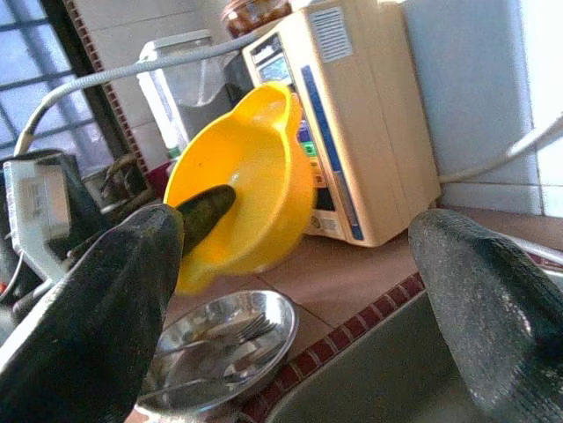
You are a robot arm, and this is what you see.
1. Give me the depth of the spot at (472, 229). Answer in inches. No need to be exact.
3 inches
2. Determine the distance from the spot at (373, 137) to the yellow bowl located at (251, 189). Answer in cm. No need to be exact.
19 centimetres
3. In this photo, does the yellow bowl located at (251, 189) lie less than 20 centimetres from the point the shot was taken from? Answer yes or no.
no
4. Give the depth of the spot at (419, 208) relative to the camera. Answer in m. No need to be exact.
0.44 metres
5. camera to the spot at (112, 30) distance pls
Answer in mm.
892 millimetres
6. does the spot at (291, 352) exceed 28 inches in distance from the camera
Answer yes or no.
no
